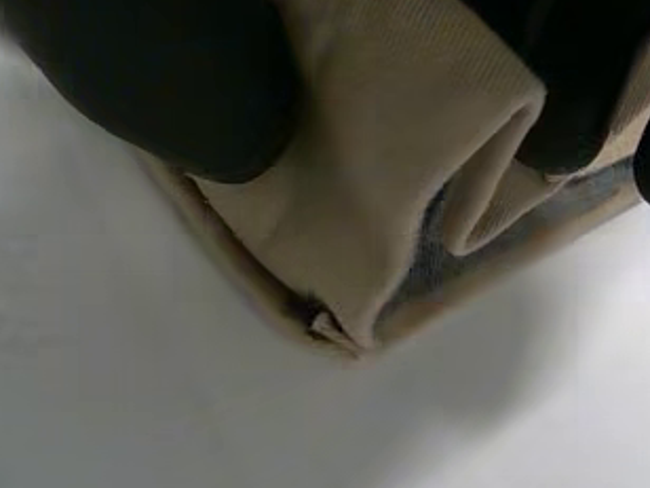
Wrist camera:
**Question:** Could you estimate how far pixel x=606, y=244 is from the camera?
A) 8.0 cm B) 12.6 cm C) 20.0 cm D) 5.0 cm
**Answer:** C

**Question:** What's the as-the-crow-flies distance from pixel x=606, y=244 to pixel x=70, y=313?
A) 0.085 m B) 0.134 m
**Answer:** B

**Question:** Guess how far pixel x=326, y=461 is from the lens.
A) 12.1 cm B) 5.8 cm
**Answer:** A

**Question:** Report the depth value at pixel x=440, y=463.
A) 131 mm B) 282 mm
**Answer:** A

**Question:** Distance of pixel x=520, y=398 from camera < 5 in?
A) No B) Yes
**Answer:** A

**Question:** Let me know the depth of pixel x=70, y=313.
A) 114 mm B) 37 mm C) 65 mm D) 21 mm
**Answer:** A

